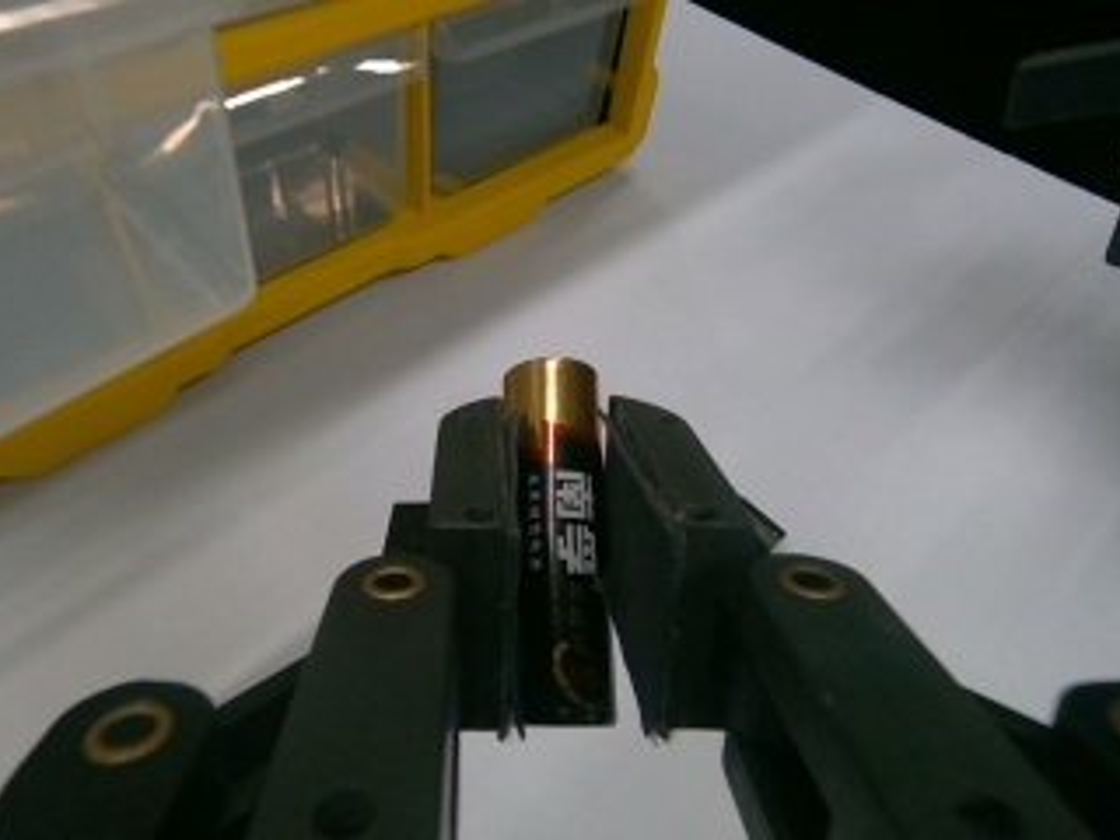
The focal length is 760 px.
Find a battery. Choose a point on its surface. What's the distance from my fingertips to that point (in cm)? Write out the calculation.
Where the fingertips would meet: at (545, 463), depth ≈ 11.2 cm
Battery: at (551, 393), depth ≈ 9.4 cm
Ahead = object depth - fingertip depth = 9.4 - 11.2 = -1.8 cm
Right of the fingertips ≈ -0.1 cm
Down from the fingertips ≈ -1.0 cm
Distance = √(ahead² + right² + down²) = √((-1.8)² + (-0.1)² + (-1.0)²) = 2.1 cm
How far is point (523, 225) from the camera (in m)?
0.359
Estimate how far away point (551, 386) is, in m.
0.094
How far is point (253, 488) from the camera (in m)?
0.263
